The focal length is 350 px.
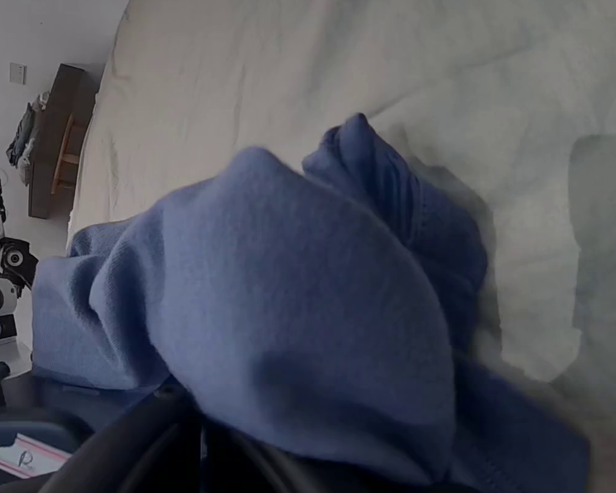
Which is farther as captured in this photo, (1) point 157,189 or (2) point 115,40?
(2) point 115,40

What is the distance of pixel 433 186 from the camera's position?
88 millimetres

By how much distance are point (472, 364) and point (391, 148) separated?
59mm

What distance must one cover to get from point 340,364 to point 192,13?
371 millimetres

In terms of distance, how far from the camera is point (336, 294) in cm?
6.7

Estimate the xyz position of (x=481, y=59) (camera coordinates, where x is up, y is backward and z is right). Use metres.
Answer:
(0.048, -0.081, 0.051)

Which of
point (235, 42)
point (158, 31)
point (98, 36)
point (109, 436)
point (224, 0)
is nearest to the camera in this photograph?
point (109, 436)

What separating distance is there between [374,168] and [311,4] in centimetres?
10.7

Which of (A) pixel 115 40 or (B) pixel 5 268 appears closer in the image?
(A) pixel 115 40

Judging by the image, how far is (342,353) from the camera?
67 mm

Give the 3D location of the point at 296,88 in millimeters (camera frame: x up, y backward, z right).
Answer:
(69, -143, -2)

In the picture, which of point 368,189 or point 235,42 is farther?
point 235,42

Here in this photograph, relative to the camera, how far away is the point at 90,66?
140.4 cm

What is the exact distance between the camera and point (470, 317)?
82 mm

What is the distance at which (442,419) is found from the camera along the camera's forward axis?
67mm

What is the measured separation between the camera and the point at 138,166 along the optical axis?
1.095ft

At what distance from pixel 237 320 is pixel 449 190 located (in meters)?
0.062

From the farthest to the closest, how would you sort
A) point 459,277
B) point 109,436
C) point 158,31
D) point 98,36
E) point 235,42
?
point 98,36
point 158,31
point 235,42
point 459,277
point 109,436

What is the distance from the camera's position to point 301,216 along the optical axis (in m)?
0.069

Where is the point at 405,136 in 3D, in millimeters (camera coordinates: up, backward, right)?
(32, -100, 30)

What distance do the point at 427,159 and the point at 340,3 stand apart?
86mm

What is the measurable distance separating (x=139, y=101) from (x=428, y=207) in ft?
1.477

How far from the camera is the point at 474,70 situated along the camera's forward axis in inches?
3.27
